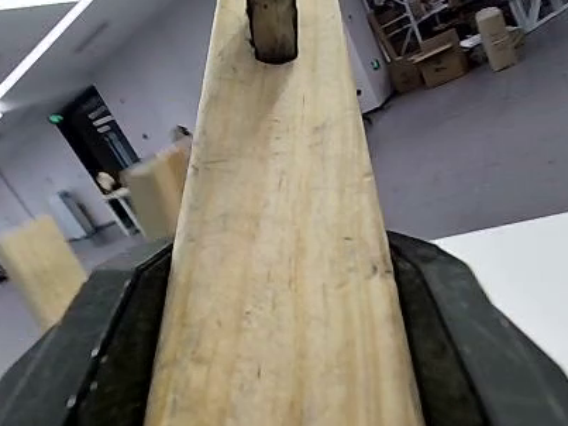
Operator: Tell me the distance from the viewpoint to the spot at pixel (337, 351). Measure in centimetres. Digits only.
Robot: 7
Operator: How far does the camera sit from the spot at pixel (126, 336) in centimetres? Digits only.
Robot: 6
Operator: Find the distance between the spot at pixel (190, 236) and the camera. Measure in centimetres. Digits only.
Robot: 8
Operator: How far off is the spot at pixel (126, 336) from the spot at pixel (47, 337) in centimetres? Digits only.
Robot: 1
Operator: What is the depth value of the spot at pixel (47, 337) in centimetres? Digits only.
Robot: 6
Operator: what is distance of the spot at pixel (391, 368) to the camera
Measure in centimetres. Digits only.
Robot: 6
Operator: The spot at pixel (288, 237): more than 20 cm from the lens or not? True or false?
Robot: false
Operator: What distance is the spot at pixel (369, 364) from the camera at in centimetres? Digits only.
Robot: 6
